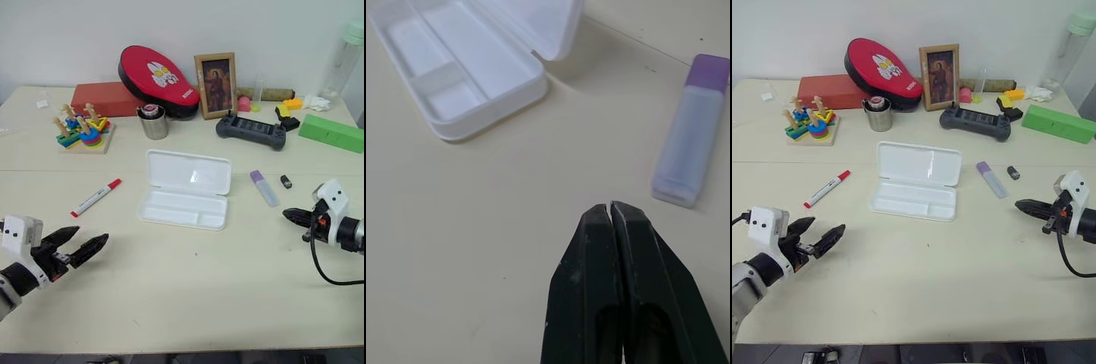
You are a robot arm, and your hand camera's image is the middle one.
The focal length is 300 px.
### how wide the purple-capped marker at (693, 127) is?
3.2 cm

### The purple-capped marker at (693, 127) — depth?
21.3 cm

